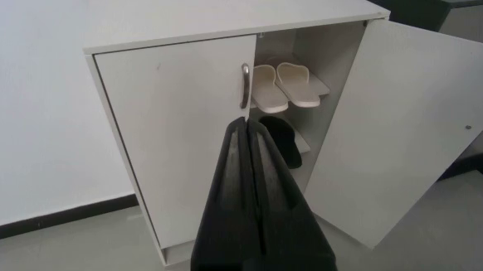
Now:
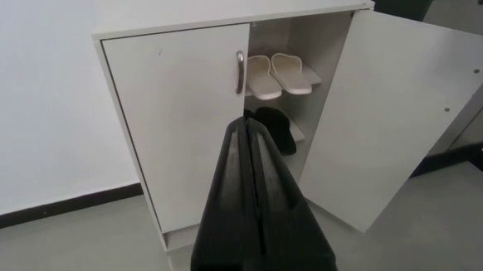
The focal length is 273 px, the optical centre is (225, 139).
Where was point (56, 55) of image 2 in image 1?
[49, 63]
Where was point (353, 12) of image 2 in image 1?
[366, 21]
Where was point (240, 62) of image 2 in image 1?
[245, 75]
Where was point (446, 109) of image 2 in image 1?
[468, 127]
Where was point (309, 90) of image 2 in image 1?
[317, 103]
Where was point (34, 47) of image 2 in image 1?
[26, 56]
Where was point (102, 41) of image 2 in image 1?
[94, 55]
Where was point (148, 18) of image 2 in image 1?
[145, 29]
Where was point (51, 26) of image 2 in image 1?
[44, 34]
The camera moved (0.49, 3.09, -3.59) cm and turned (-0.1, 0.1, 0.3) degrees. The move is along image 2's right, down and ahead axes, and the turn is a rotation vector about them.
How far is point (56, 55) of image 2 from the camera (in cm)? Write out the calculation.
In image 1: (49, 63)
Lens distortion: small
Corrected for the turn = (49, 63) rotated by (0.1, -0.1, -0.3) degrees = (48, 63)
Disparity in x = 48 - 56 = -8 px, too small to triangulate
Depth by eye ≈ 63.2 cm
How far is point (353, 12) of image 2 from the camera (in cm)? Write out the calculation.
In image 1: (366, 21)
Lens distortion: small
Corrected for the turn = (366, 21) rotated by (0.1, -0.1, -0.3) degrees = (365, 20)
Disparity in x = 365 - 353 = 12 px
Pixels from centre = 365 - 225 = 140 px
Depth = (focal length × move right - pixels from centre × move ahead) / disparity = (273 × 0.49 - 140 × (-3.59)) / 12 = (133.77 - (-502.6)) / 12 = 636.37 / 12 = 53.0 cm
